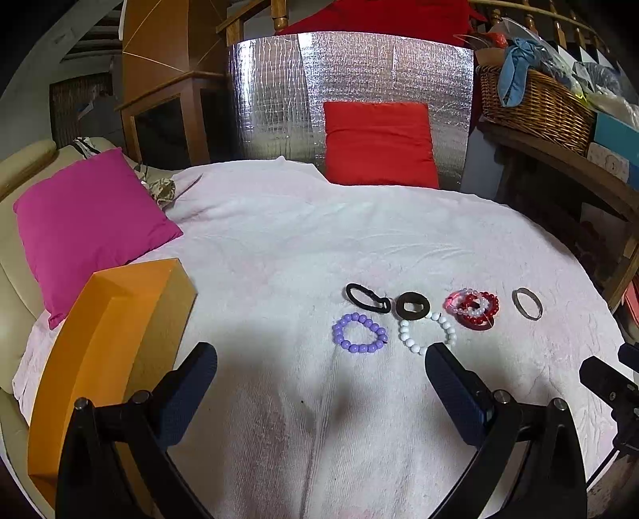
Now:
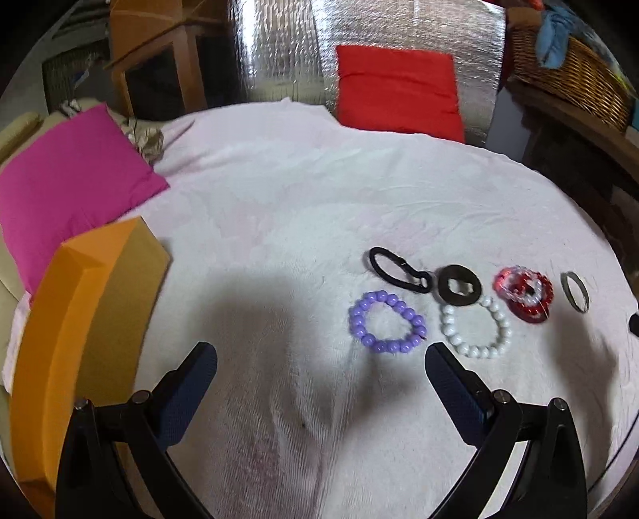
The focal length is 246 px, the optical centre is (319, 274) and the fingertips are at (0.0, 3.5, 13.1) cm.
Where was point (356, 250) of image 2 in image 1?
[337, 287]
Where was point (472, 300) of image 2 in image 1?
[421, 315]
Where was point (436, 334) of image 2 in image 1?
[395, 340]
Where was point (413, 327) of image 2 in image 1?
[378, 336]
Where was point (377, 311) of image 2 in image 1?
[352, 327]
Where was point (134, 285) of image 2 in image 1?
[173, 313]
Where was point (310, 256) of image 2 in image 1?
[304, 292]
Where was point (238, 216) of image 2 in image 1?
[247, 262]
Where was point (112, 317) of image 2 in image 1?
[156, 339]
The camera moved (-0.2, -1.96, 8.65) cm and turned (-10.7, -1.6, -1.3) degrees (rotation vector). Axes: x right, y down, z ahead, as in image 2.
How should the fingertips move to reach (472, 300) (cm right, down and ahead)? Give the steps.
In image 1: (421, 315)
Lens distortion: too large to triangulate
Estimated depth ~ 16.9 cm
Right of the camera ~ 12.3 cm
Down from the camera ~ 2.1 cm
From the fingertips = (right, down, depth) - fingertips = (12.3, 2.1, 16.9) - (0.0, 3.5, 13.1) = (12.3, -1.4, 3.8) cm
Is that point where the fingertips would close? no
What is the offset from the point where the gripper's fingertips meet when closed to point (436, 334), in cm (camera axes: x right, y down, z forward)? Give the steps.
In image 1: (395, 340)
Lens distortion: large, but it has little effect on this depth
Without the rotation = (395, 340) rotated by (10.7, 1.6, 1.3) degrees = (399, 295)
Parallax in y = 295 - 334 = -39 px
Pixels from centre = 295 - 274 = 21 px
Depth = (focal length * move down - pixels from centre * move ahead) / parallax = (246 * (-1.96) - 21 * 8.65) / (-39) = (-482.16 - 181.65) / (-39) = -663.81 / (-39) = 17.0 cm
Right of the camera ~ 9.1 cm
Down from the camera ~ 4.7 cm
From the fingertips = (right, down, depth) - fingertips = (9.1, 4.7, 17.0) - (0.0, 3.5, 13.1) = (9.1, 1.2, 3.9) cm
Is that point where the fingertips would close? no
